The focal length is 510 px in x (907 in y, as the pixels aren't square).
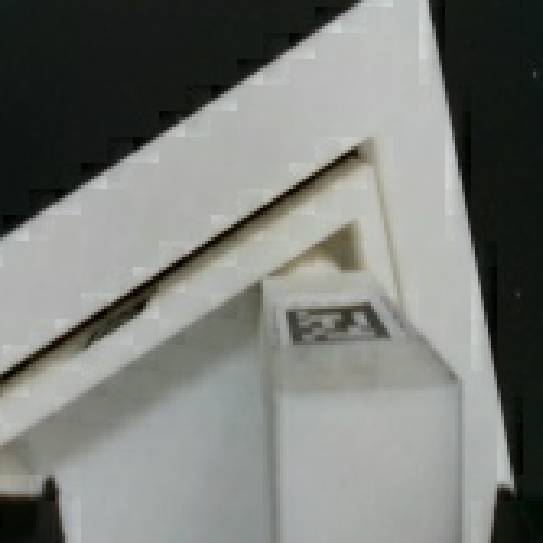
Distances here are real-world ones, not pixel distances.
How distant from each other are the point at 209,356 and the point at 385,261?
62mm

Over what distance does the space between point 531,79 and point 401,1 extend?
0.192 feet

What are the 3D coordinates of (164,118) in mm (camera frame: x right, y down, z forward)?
(-36, -29, 168)

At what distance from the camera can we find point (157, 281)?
5.93 inches

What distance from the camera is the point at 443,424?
8.3cm

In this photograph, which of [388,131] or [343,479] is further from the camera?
[388,131]

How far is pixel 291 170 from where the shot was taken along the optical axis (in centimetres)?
14.3

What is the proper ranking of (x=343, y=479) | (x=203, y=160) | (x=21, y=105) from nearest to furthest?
(x=343, y=479)
(x=203, y=160)
(x=21, y=105)

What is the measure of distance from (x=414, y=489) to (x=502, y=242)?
11.0cm

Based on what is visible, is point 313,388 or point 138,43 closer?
point 313,388

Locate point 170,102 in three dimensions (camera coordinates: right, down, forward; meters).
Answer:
(-0.033, -0.032, 0.168)

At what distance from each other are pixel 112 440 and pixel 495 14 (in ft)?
0.491

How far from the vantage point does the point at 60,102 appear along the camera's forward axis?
167 mm

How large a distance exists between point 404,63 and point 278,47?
1.74 inches

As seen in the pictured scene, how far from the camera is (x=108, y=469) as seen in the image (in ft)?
0.576

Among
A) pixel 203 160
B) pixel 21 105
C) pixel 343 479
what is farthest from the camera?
pixel 21 105

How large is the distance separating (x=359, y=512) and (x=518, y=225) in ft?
0.387

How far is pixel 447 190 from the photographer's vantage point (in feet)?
0.474

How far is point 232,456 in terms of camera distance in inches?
6.94

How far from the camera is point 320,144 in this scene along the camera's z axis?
0.143 m

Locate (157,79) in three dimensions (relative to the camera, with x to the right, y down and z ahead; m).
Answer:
(-0.038, -0.036, 0.167)

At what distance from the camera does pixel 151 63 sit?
0.167m

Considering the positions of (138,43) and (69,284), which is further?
(138,43)
